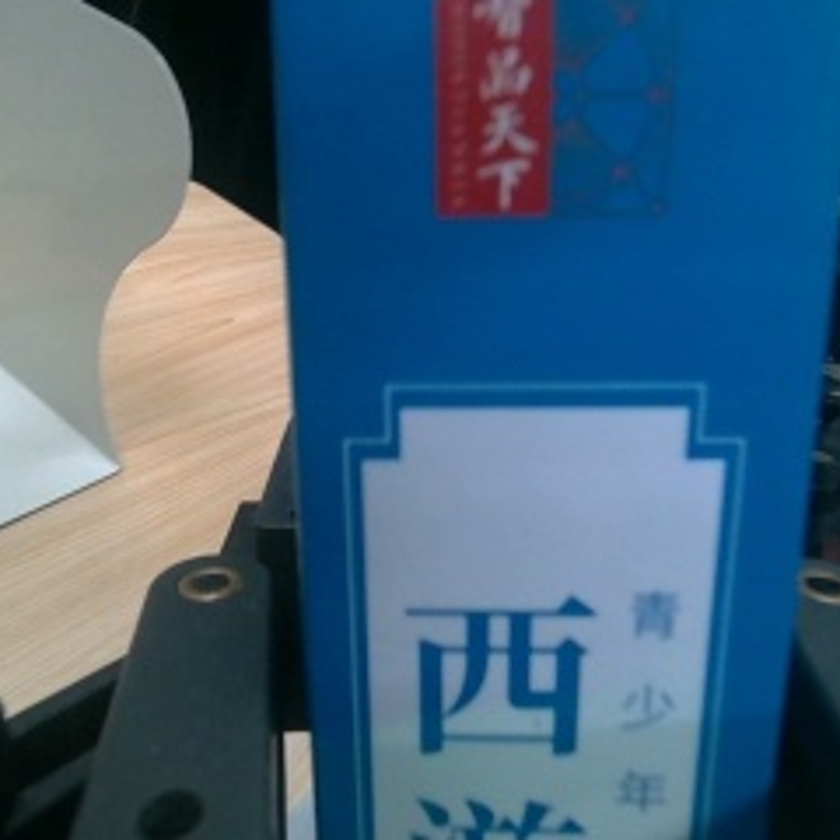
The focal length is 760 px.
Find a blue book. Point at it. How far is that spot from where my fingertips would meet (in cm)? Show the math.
Where the fingertips would meet: pixel (454, 470), depth ~ 11.4 cm
Blue book: pixel (565, 159), depth ~ 4.9 cm
Forward = object depth - fingertip depth = 4.9 - 11.4 = -6.5 cm
Right of the fingertips ~ 0.2 cm
Down from the fingertips ~ -2.4 cm
Distance = sqrt(forward**2 + right**2 + down**2) = sqrt((-6.5)**2 + 0.2**2 + (-2.4)**2) = 6.9 cm
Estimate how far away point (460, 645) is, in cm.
6.1
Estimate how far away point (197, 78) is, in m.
1.46
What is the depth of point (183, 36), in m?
1.38
